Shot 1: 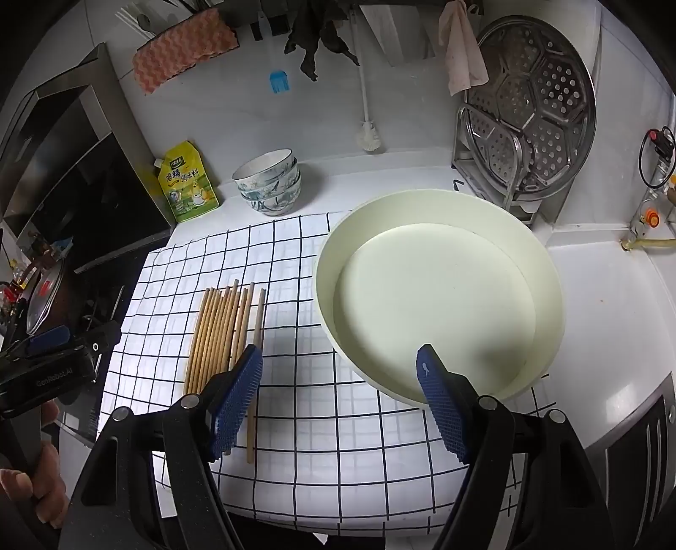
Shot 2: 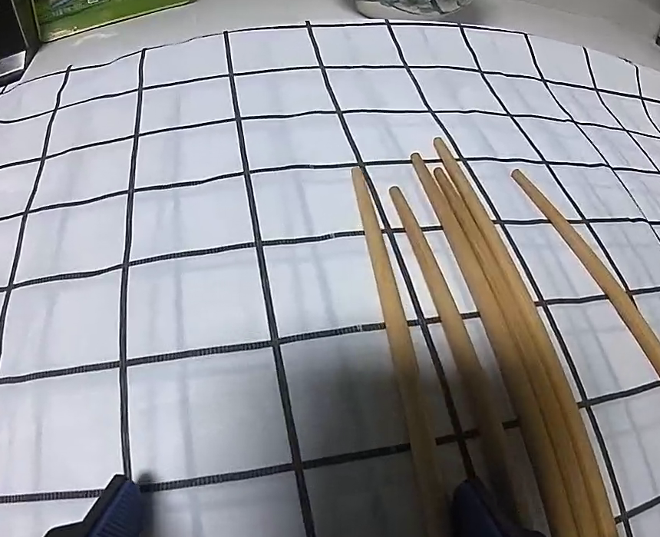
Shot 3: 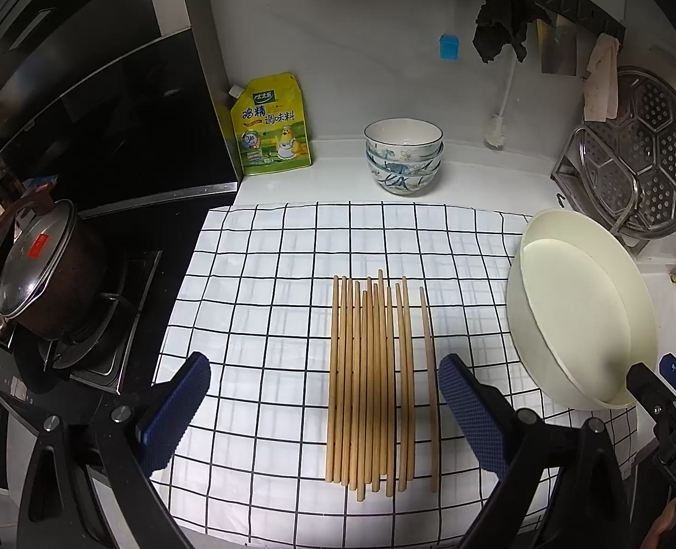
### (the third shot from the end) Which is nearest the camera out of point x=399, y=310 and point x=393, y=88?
Point x=399, y=310

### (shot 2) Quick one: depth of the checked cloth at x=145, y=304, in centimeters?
Around 14.5 cm

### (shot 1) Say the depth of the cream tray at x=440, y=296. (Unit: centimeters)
Around 30.0 cm

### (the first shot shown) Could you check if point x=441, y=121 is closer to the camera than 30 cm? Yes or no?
No

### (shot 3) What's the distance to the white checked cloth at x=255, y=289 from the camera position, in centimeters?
Around 35.1 cm

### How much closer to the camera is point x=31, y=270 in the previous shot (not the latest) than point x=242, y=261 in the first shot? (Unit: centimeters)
26.5 cm

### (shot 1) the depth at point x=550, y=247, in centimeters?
Around 34.0 cm

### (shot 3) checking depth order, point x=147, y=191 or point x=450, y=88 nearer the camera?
Point x=450, y=88

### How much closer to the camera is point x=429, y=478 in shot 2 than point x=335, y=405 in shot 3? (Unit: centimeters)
15.6 cm

